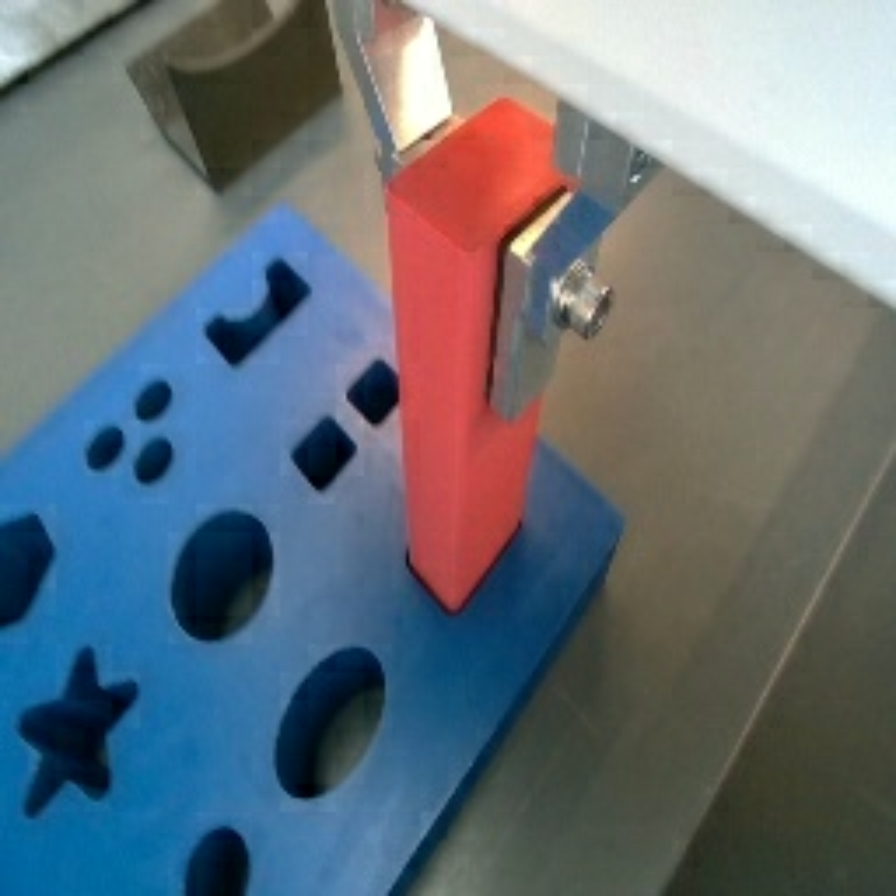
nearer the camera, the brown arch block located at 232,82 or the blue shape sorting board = blue shape sorting board
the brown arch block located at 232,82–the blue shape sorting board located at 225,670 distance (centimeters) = 30.0
